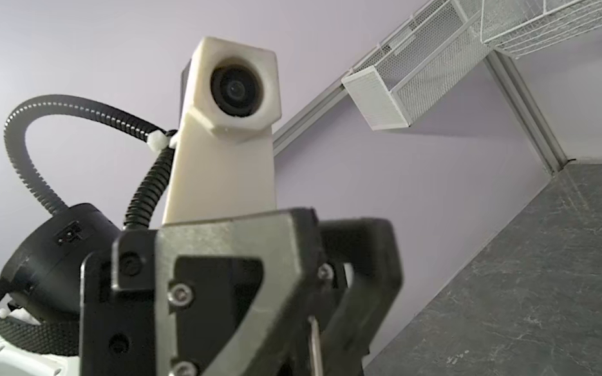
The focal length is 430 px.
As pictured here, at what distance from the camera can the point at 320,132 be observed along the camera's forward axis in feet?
2.561

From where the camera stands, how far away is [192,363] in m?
0.126

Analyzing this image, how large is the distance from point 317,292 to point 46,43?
75.4 centimetres

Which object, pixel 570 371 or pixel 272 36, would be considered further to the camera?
pixel 272 36

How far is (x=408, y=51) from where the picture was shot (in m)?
0.786

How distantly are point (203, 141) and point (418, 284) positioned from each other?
2.367 ft

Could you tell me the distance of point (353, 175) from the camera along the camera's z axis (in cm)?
79.3

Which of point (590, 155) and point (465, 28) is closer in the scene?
point (465, 28)

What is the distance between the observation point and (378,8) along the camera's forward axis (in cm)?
79.9

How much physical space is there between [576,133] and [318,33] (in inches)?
19.96

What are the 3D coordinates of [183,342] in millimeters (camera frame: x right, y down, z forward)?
(-34, 43, 128)

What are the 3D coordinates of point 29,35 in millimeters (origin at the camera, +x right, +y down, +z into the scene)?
(-407, -213, 697)

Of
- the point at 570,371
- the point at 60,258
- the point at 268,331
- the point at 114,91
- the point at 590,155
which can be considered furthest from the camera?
the point at 590,155

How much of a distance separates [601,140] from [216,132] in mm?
808

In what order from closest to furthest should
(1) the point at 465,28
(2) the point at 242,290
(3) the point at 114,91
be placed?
(2) the point at 242,290 < (1) the point at 465,28 < (3) the point at 114,91

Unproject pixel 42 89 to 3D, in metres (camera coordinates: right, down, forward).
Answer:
(-0.392, -0.138, 0.699)

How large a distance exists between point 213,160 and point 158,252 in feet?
0.142

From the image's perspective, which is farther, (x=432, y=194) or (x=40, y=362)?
(x=432, y=194)

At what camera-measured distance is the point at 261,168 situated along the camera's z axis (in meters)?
0.178

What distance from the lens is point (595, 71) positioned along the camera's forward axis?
687 mm

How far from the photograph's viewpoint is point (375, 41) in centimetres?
79.8

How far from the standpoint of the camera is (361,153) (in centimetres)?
79.6

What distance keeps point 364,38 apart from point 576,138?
43.5cm
